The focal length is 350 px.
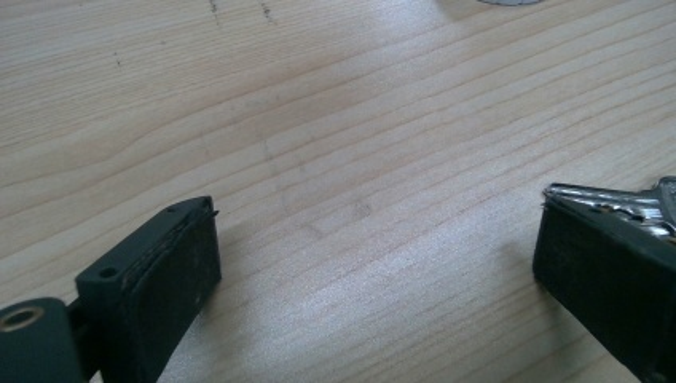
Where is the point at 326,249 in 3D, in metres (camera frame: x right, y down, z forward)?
(-0.004, 0.017, 0.099)

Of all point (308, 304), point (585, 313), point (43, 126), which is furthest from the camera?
point (43, 126)

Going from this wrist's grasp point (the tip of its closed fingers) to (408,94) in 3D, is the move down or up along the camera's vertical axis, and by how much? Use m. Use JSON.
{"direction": "up", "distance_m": 0.043}

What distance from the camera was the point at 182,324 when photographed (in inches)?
2.79

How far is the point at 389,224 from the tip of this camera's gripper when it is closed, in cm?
1.2

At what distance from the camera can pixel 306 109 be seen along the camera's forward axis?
0.123 m

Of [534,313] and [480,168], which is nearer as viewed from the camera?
[534,313]

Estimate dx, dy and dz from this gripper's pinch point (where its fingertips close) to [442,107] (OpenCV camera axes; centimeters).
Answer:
(2.7, -3.7, 0.9)

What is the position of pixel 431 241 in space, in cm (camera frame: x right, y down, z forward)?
(2.7, 1.4, 10.0)

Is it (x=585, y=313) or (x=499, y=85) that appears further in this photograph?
(x=499, y=85)

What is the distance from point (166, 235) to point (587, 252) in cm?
8.5

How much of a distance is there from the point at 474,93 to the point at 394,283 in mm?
77

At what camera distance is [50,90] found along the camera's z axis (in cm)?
12.9

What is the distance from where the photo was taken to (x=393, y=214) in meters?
0.104

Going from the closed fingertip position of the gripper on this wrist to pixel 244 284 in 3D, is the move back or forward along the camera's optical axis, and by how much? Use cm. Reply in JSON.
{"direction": "back", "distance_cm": 1.8}

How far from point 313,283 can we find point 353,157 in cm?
4.3

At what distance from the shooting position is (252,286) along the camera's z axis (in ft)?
0.313

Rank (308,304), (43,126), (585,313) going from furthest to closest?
(43,126) > (308,304) > (585,313)

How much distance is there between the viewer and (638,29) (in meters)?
0.141

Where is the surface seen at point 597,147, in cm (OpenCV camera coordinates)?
(8.6, -1.5, 11.5)

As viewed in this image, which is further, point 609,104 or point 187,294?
point 609,104

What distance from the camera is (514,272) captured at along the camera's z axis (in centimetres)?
9.6

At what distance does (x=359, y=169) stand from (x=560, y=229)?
0.187 ft

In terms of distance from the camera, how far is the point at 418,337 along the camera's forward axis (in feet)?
0.291

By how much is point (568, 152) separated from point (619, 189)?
0.72 inches

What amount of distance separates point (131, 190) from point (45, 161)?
3.4cm

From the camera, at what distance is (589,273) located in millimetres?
71
